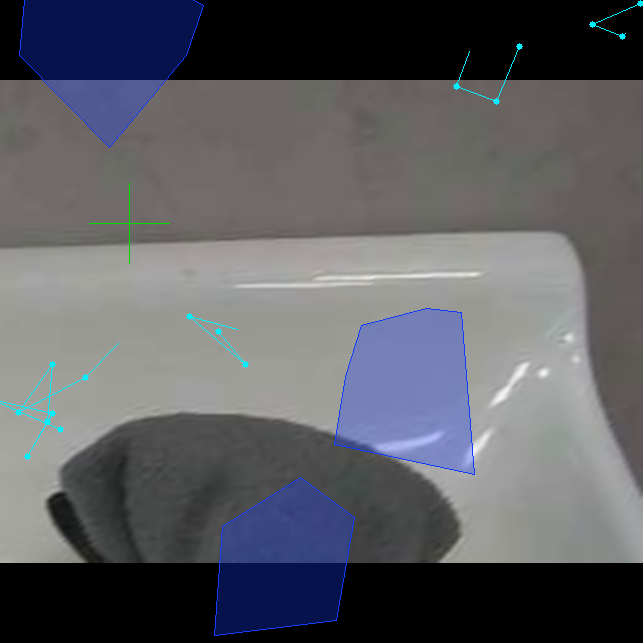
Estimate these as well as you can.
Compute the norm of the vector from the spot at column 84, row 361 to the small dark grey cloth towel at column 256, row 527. 14.5 cm
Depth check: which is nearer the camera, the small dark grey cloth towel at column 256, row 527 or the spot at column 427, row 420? the small dark grey cloth towel at column 256, row 527
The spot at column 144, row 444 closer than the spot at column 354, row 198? yes
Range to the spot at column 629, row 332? 37.3 cm
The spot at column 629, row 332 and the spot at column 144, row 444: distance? 23.9 cm
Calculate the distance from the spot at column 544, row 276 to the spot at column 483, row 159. 4.3 cm
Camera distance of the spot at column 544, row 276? 32.5 cm
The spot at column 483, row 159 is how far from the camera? 31.6 cm
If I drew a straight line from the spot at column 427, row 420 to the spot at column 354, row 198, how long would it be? 7.6 cm
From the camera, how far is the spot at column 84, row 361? 30.2 cm
